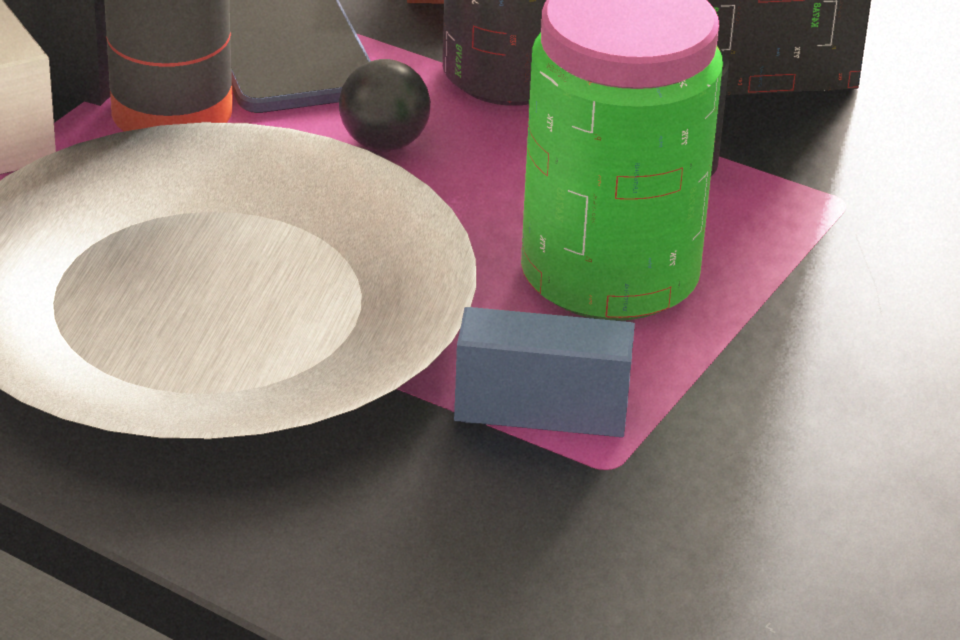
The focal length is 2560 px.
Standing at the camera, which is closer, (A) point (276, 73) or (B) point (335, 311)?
(B) point (335, 311)

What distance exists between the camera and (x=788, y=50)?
48.84 inches

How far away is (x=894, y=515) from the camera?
3.293 ft

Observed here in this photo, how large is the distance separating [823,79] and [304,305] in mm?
311

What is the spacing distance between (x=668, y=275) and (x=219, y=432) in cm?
21.1

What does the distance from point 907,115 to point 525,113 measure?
0.610 feet

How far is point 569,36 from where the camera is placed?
103.1 cm

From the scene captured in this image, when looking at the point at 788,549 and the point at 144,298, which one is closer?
the point at 788,549

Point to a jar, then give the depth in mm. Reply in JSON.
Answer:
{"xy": [620, 153], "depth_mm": 1042}

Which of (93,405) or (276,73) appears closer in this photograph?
(93,405)

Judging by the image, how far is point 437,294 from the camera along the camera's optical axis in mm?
1084

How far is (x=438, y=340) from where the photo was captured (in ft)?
3.450

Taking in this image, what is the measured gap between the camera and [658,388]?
1.063 metres

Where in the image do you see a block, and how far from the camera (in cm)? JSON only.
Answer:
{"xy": [543, 371], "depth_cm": 101.9}

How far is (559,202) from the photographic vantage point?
3.503ft

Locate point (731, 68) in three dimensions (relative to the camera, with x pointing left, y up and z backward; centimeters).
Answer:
(-12.2, 12.2, -124.2)

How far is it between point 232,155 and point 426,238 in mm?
109

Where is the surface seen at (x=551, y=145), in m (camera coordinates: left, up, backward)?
(-0.029, 0.072, -1.056)

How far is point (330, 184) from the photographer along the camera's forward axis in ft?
3.782
